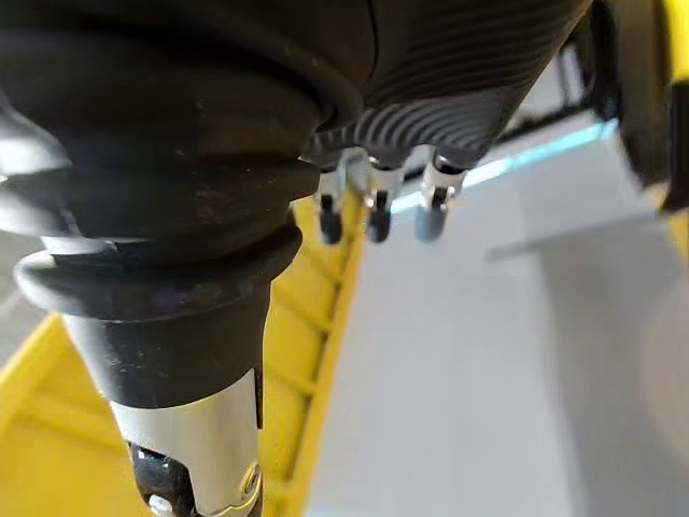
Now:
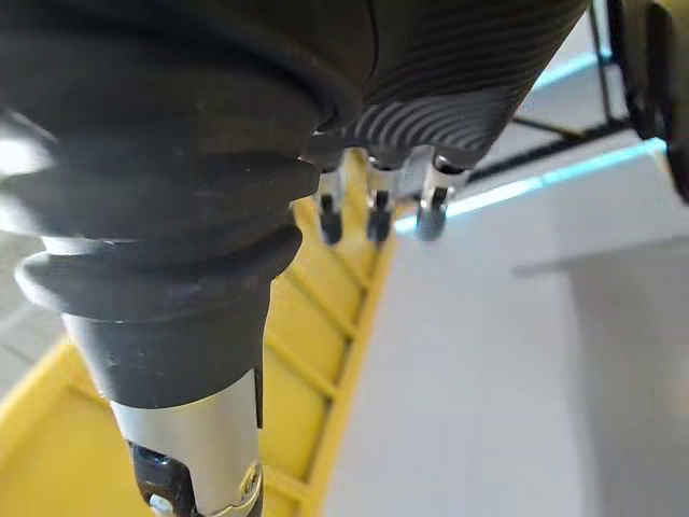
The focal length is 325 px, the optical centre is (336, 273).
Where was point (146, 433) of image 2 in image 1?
on the gripper
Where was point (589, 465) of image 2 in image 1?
[562, 442]
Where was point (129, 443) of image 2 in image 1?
on the gripper
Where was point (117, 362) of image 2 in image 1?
on the gripper
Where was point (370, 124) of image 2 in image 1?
on the gripper
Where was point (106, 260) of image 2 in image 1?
on the gripper
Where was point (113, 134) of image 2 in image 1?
on the gripper
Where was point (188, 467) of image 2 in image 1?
on the gripper
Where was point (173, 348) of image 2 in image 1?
on the gripper
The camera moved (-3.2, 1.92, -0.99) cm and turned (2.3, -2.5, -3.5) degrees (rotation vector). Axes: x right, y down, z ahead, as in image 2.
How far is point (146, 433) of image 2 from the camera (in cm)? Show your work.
Same point in image 1: it moves with the camera, so can't triangulate
Estimated depth ≈ 8.1 cm
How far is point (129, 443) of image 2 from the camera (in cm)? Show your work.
Same point in image 1: it moves with the camera, so can't triangulate
Estimated depth ≈ 8.4 cm
